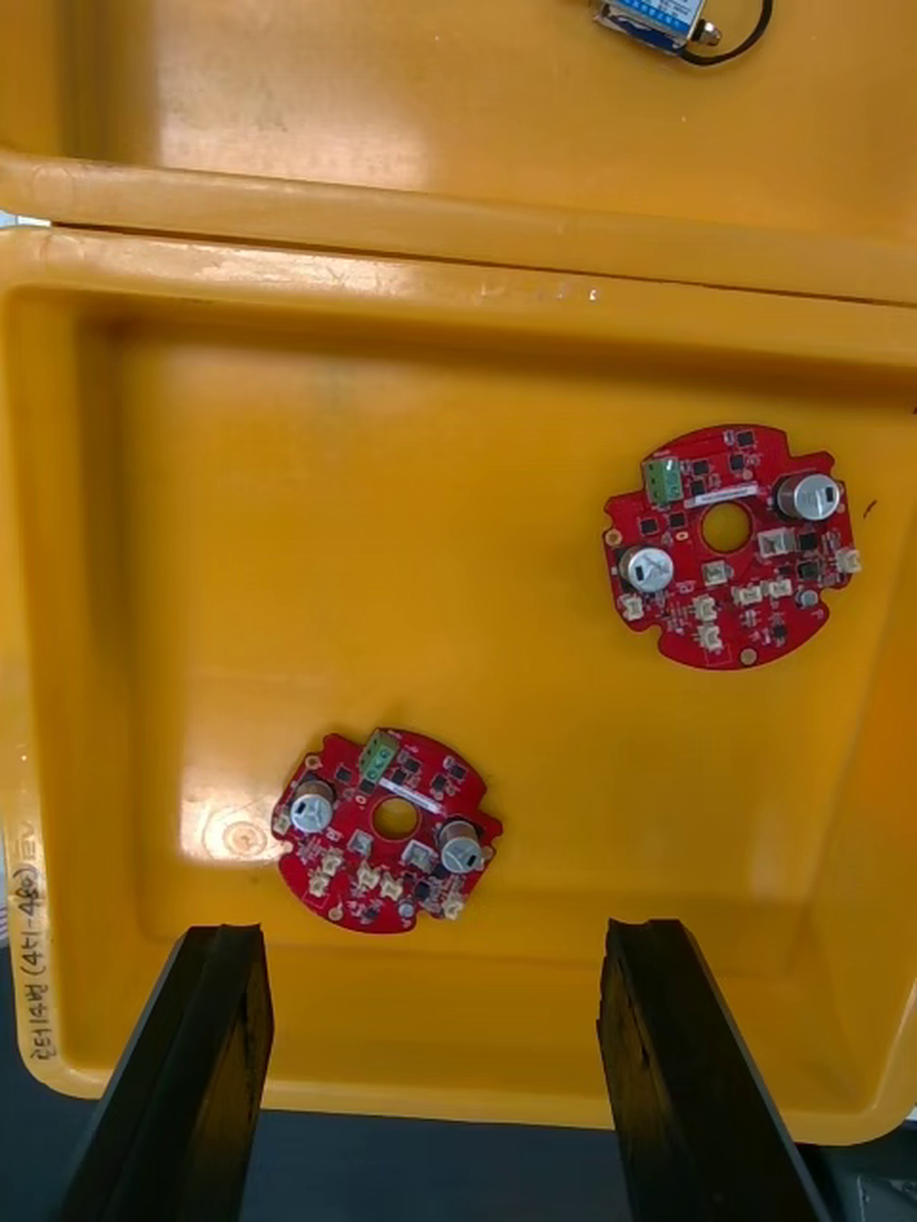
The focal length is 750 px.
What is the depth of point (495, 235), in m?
0.198
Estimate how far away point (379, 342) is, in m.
0.261
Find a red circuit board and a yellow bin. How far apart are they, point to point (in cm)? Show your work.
Red circuit board: pixel (348, 871), depth: about 31.5 cm
Yellow bin: pixel (209, 520), depth: about 28.3 cm
Difference in the image plane: about 15.3 cm
Depth difference = 31.5 - 28.3 = 3.2 cm
Total distance = sqrt(difference in the image plane^2 + depth difference^2) = sqrt(15.3^2 + 3.2^2) = 15.6 cm
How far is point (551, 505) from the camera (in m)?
0.281
